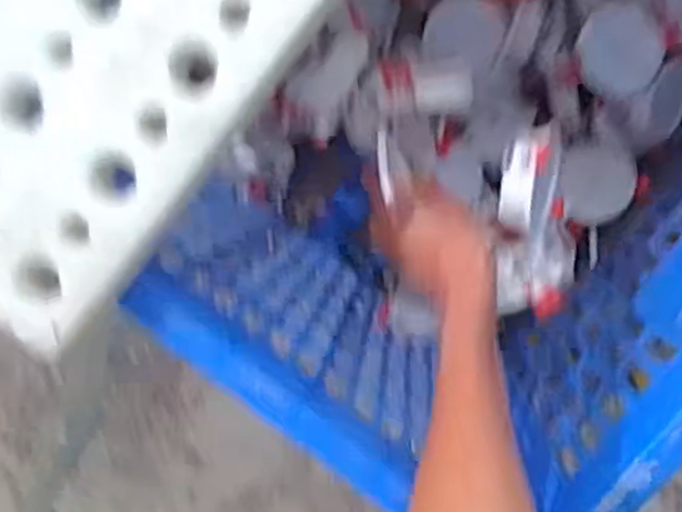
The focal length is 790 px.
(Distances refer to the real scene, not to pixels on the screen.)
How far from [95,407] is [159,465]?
10.0 cm

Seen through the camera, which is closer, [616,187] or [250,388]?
[250,388]

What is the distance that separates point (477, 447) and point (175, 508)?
2.038 feet

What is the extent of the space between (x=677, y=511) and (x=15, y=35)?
792 mm

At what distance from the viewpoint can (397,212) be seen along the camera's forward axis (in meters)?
0.51

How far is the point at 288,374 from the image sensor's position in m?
0.46

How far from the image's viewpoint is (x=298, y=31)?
15.12 inches

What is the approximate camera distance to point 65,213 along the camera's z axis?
0.40 meters

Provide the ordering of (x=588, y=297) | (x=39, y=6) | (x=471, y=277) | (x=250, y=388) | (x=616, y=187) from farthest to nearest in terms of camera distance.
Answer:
(x=616, y=187) > (x=588, y=297) > (x=471, y=277) > (x=250, y=388) > (x=39, y=6)

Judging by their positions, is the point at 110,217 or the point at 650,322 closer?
the point at 110,217

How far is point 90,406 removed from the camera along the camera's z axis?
0.91m

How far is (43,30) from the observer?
0.39m

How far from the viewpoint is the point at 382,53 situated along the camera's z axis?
0.72 metres

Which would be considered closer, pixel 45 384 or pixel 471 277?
pixel 471 277

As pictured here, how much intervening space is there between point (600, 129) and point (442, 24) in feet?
0.56

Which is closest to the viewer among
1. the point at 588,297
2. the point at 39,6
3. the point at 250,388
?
the point at 39,6

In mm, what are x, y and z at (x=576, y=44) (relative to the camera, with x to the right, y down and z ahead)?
(198, -179, 667)

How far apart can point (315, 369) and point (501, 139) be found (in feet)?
1.06

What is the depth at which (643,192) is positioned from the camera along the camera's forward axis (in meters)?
0.72

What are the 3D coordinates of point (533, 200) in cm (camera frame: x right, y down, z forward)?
(12.3, -3.6, 51.1)

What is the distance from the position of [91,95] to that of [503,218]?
276mm

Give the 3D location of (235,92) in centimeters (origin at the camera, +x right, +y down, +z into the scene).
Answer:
(-5.3, -8.2, 38.9)

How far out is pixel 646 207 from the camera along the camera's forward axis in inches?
27.65
